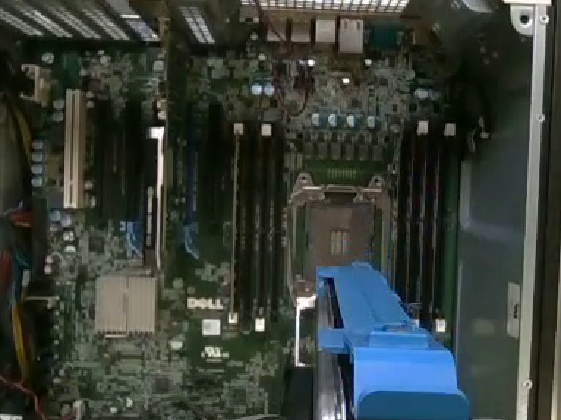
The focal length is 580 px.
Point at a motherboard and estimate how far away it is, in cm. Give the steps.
Position in the image: (204, 177)
Endpoints: (40, 241), (454, 222)
Size in pixels = sqrt((454 - 40)**2 + (241 - 222)**2) = 414 px
Physical size ~ 31.4 cm
Distance from the camera = focal length * physical size / size in pixels = 580 * 31.4 / 414 = 44.0 cm
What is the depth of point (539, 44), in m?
0.292
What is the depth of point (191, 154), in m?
0.427
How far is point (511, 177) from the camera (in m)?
0.344
